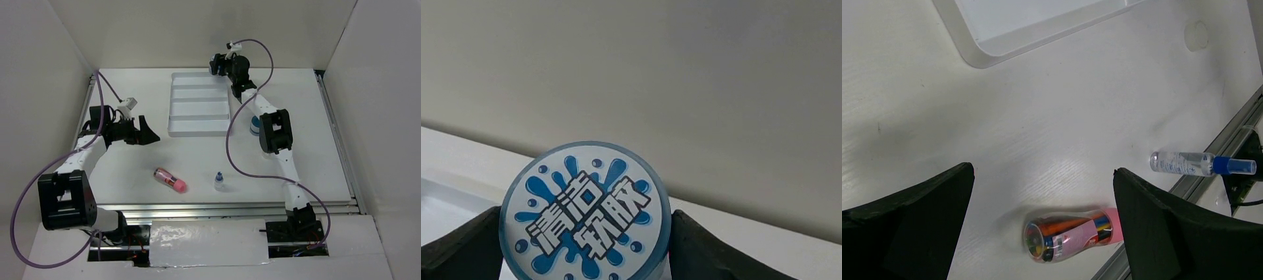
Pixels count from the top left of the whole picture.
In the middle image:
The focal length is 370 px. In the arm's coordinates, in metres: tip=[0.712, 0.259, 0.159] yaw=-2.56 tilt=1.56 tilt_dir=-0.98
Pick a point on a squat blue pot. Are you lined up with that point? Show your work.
Squat blue pot: at (585, 225)
Where the gripper would land if lowered vertically: (585, 217)
Offset right in the image ≈ 0.002 m
Offset up in the image ≈ -0.011 m
Image right, in the arm's axes = (cos(yaw), sin(yaw)) = (cos(-2.56), sin(-2.56)) = (-0.836, -0.549)
Image up, in the arm's axes = (-sin(yaw), cos(yaw)) = (0.549, -0.836)
Move = offset right × image right + offset up × image up = 0.002 × (-0.836, -0.549) + (-0.011) × (0.549, -0.836) = (-0.008, 0.008) m
Target = tip + move = (0.712, 0.259) + (-0.008, 0.008) = (0.704, 0.267) m
Length of the move = √((-0.008)² + 0.008²) = 0.011 m
Lined up (within 0.02 m)? 0.011 < 0.02, so yes
